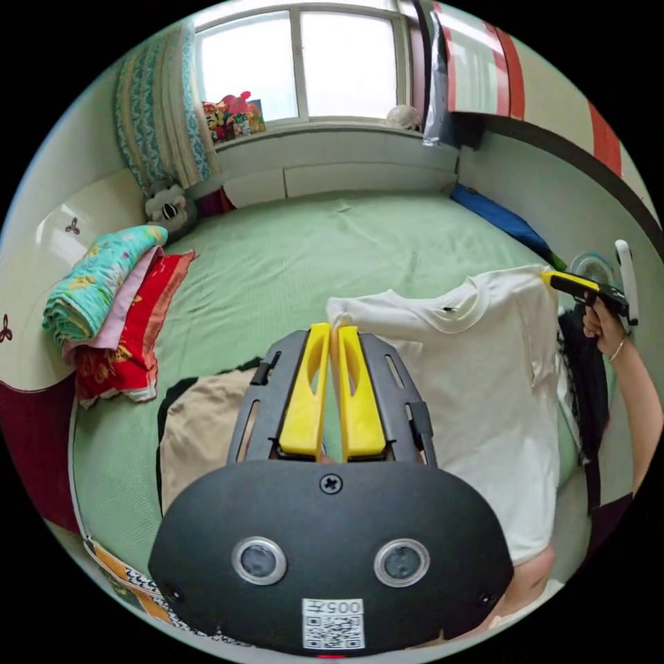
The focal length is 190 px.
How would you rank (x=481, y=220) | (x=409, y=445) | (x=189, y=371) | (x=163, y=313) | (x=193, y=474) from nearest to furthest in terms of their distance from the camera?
1. (x=409, y=445)
2. (x=193, y=474)
3. (x=189, y=371)
4. (x=163, y=313)
5. (x=481, y=220)

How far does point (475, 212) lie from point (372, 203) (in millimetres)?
653

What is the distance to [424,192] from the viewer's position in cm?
101.7

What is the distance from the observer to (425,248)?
589 millimetres

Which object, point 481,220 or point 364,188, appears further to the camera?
point 364,188

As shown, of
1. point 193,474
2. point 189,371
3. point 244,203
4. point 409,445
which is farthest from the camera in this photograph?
point 244,203

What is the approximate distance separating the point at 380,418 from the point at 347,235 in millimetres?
707

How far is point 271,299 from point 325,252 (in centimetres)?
24.7

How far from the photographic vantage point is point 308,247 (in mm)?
607

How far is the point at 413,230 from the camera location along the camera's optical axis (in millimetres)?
670

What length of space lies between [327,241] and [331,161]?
713 millimetres

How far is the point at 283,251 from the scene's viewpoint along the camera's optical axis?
600 millimetres

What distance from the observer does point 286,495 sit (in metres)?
0.043

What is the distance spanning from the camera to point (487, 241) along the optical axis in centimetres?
64.8

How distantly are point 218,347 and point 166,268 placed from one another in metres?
0.466

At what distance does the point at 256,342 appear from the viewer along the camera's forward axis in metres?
0.400

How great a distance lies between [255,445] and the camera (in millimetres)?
61

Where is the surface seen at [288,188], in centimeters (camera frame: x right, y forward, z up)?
(-27.5, 93.0, 87.2)

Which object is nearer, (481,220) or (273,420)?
(273,420)

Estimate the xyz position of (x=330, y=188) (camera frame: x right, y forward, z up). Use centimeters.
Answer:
(-2.9, 98.3, 90.2)

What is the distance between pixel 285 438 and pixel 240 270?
62.0 cm

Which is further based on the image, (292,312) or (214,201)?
(214,201)

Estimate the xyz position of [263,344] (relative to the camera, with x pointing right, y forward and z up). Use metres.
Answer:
(-0.151, 0.395, -0.015)
